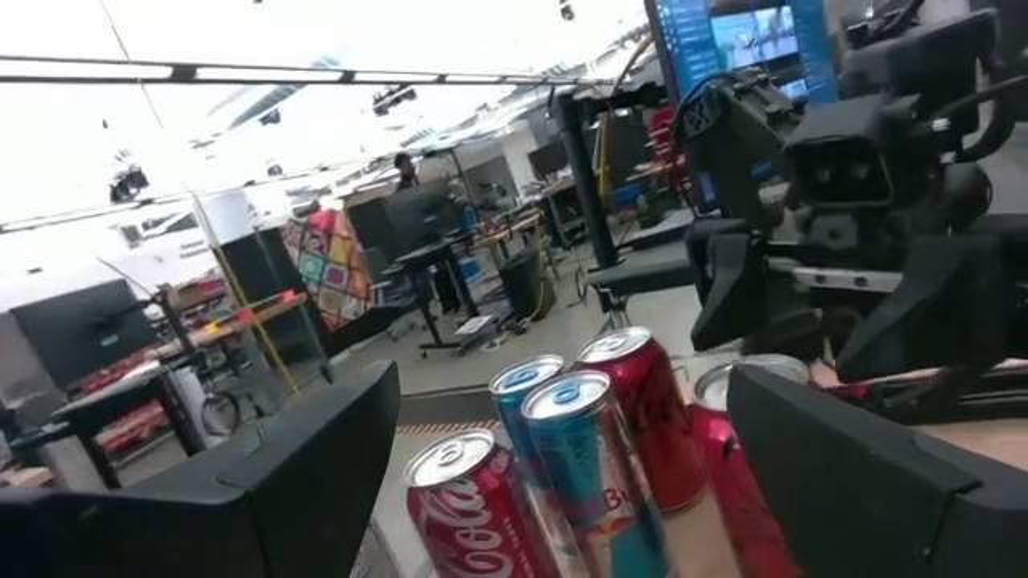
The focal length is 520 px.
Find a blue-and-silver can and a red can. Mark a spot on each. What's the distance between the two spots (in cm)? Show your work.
Blue-and-silver can: pixel (540, 368), depth: about 33.9 cm
Red can: pixel (622, 354), depth: about 34.4 cm
Gap across the image: about 5.5 cm
Depth gap = 34.4 - 33.9 = 0.5 cm
Total distance = sqrt(gap across the image^2 + depth gap^2) = sqrt(5.5^2 + 0.5^2) = 5.5 cm
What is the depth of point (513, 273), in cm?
444.7
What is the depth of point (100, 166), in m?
3.94
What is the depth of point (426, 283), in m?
4.57
